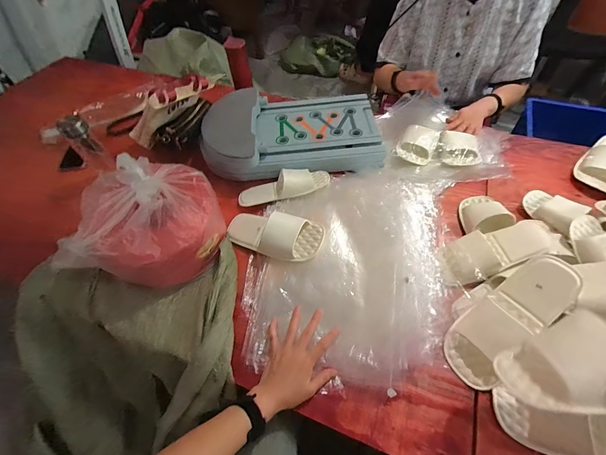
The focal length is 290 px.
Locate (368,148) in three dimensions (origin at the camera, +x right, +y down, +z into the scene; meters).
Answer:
(0.182, -0.219, 0.819)

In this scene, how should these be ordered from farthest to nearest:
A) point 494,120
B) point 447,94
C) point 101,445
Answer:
point 494,120 > point 447,94 > point 101,445

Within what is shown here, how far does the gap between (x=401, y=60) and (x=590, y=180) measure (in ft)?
2.122

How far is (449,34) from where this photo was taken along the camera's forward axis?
896mm

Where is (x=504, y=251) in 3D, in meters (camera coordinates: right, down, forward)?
(0.429, 0.051, 0.629)

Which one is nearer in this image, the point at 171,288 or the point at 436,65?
the point at 171,288

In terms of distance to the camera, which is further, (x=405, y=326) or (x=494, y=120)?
(x=494, y=120)

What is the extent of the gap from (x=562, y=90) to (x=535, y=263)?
154.3cm

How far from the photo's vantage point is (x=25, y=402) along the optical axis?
0.671 meters

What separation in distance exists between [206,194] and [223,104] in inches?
14.34

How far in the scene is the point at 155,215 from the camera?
1.873ft

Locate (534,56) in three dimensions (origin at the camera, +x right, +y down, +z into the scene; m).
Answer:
(0.699, -0.517, 0.893)

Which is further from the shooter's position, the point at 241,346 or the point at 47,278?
the point at 47,278

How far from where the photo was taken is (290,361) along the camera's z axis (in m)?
0.536

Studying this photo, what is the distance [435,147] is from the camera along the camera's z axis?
0.797m

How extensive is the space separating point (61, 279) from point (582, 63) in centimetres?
221.7

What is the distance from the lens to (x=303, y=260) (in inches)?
25.21

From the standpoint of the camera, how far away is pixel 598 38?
132.3 cm

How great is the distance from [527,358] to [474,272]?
0.658ft

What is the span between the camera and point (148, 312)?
612 mm

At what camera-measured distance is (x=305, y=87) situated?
204.9 cm

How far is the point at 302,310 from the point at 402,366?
0.207 meters

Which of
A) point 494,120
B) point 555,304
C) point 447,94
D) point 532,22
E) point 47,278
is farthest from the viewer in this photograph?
point 494,120
